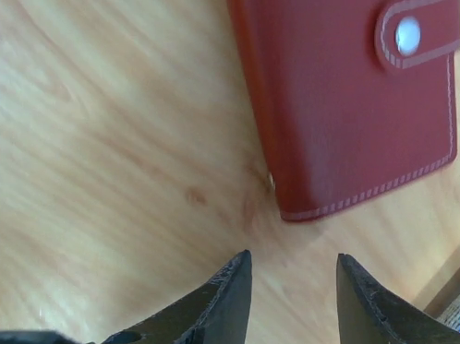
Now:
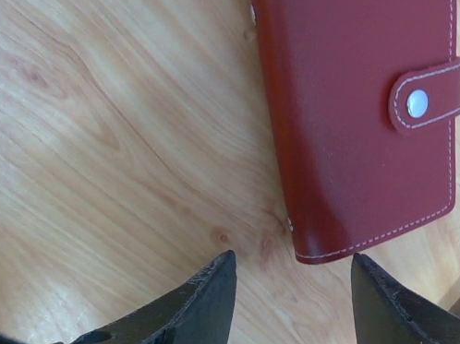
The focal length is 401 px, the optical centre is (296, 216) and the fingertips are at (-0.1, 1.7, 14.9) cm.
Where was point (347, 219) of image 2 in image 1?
[336, 173]
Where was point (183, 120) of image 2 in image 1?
[141, 65]
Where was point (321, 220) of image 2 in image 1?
[307, 177]
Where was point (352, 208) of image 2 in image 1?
[338, 159]
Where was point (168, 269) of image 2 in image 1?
[141, 235]
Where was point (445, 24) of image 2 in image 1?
out of view
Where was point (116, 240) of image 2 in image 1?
[80, 204]
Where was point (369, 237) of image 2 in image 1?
[359, 191]
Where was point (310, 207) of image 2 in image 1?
[294, 163]
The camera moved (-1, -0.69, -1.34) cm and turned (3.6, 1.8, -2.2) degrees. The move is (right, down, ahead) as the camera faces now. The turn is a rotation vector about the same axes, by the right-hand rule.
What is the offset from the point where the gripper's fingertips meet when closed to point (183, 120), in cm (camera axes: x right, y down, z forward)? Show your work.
In image 1: (141, 65)
Lens distortion: small
With the camera's turn undone = (141, 65) rotated by (-3.6, -1.8, 2.2) degrees = (135, 86)
Shift in x = 135 - 183 = -48 px
Pixels from centre = 135 - 296 = -161 px
Depth = (focal length × move right - pixels from centre × move ahead) / shift = (401 × (-1) - (-161) × (-1.34)) / (-48) = (-401 - 215.74) / (-48) = -616.74 / (-48) = 12.8 cm
Right of the camera = (x - centre x) × depth / focal length = (183 - 296) × 12.8 / 401 = -3.6 cm
Down from the camera = (y - centre y) × depth / focal length = (120 - 216) × 12.8 / 401 = -3.1 cm
Offset = (right, down, depth) - fingertips = (-3.6, -3.1, 12.8) - (-0.1, 1.7, 14.9) = (-3.5, -4.8, -2.1) cm
Would the fingertips close on that exact spot? no
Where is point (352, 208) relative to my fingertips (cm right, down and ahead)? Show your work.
In image 1: (338, 159)
Lens distortion: small
With the camera's turn undone = (338, 159) rotated by (-3.6, -1.8, 2.2) degrees = (327, 186)
Shift in x = 327 - 352 = -25 px
Pixels from centre = 327 - 296 = 31 px
Depth = (focal length × move right - pixels from centre × move ahead) / shift = (401 × (-1) - 31 × (-1.34)) / (-25) = (-401 - (-41.54)) / (-25) = -359.46 / (-25) = 14.4 cm
Right of the camera = (x - centre x) × depth / focal length = (352 - 296) × 14.4 / 401 = 2.0 cm
Down from the camera = (y - centre y) × depth / focal length = (208 - 216) × 14.4 / 401 = -0.3 cm
Offset = (right, down, depth) - fingertips = (2.0, -0.3, 14.4) - (-0.1, 1.7, 14.9) = (2.1, -2.0, -0.5) cm
Would the fingertips close on that exact spot? maybe
